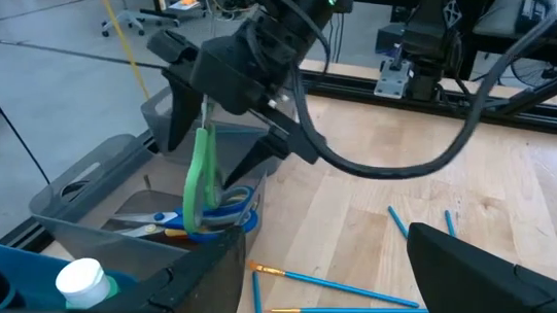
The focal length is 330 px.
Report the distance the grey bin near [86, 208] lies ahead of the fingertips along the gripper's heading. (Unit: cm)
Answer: Around 26 cm.
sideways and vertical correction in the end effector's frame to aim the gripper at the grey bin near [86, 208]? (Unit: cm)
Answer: Left: 26 cm, down: 12 cm.
